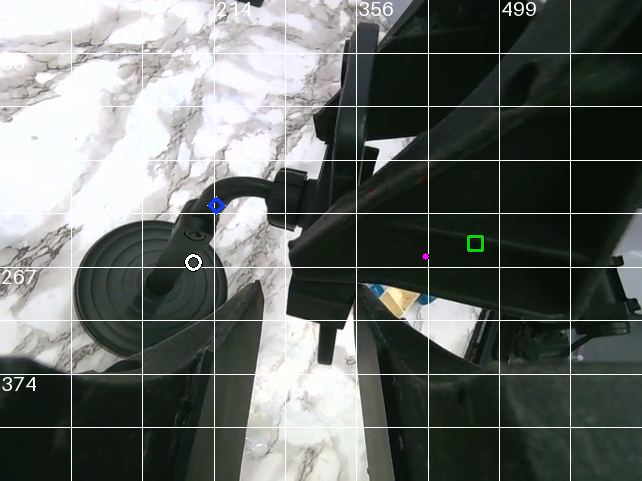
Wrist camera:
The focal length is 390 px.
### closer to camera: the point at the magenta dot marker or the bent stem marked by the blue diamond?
point at the magenta dot marker

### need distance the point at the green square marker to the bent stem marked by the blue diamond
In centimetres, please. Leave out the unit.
12.2

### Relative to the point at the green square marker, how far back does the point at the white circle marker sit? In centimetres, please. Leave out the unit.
22.9

